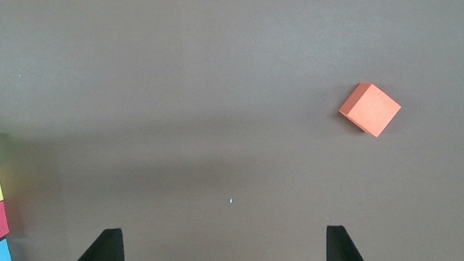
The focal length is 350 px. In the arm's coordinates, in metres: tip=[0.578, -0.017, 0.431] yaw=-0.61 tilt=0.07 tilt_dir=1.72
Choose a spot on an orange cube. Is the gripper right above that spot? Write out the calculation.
Orange cube: at (369, 108)
Spot straight below the gripper: (251, 124)
Offset right in the image ≈ 0.183 m
Offset up in the image ≈ 0.030 m
Image right, in the arm's axes = (cos(yaw), sin(yaw)) = (cos(-0.61), sin(-0.61)) = (0.820, -0.573)
Image up, in the arm's axes = (-sin(yaw), cos(yaw)) = (0.573, 0.820)
Move = offset right × image right + offset up × image up = 0.183 × (0.820, -0.573) + 0.030 × (0.573, 0.820) = (0.167, -0.080) m
Target = tip + move = (0.578, -0.017) + (0.167, -0.080) = (0.745, -0.097) m
Distance to move = √(0.167² + (-0.080)²) = 0.185 m
Lined up (within 0.02 m)? 0.185 ≥ 0.02, so no
